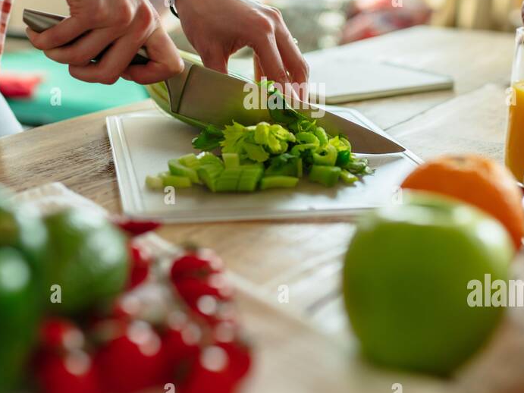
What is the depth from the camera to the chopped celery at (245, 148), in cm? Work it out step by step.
Edges: (145, 180), (370, 167)
Physical size across the view ≈ 23.7 cm
Size in pixels = √((370 - 145)² + (180 - 167)²) = 225 px
Focal length ≈ 830 px
Depth = focal length · physical size / size in pixels = 830 · 23.7 / 225 = 87.4 cm
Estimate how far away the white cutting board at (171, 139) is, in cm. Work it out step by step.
Edges: (105, 121), (411, 171)
Physical size across the view ≈ 30.5 cm
Size in pixels = √((411 - 105)² + (171 - 121)²) = 310 px
Depth = focal length · physical size / size in pixels = 830 · 30.5 / 310 = 81.7 cm
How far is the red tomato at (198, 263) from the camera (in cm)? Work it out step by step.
Edges: (169, 271), (221, 265)
Physical size across the view ≈ 3.6 cm
Size in pixels = √((221 - 169)² + (271 - 265)²) = 52 px
Depth = focal length · physical size / size in pixels = 830 · 3.6 / 52 = 57.5 cm
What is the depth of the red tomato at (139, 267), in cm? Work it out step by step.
Edges: (135, 243), (132, 290)
Physical size across the view ≈ 3.1 cm
Size in pixels = √((135 - 132)² + (290 - 243)²) = 47 px
Depth = focal length · physical size / size in pixels = 830 · 3.1 / 47 = 54.7 cm
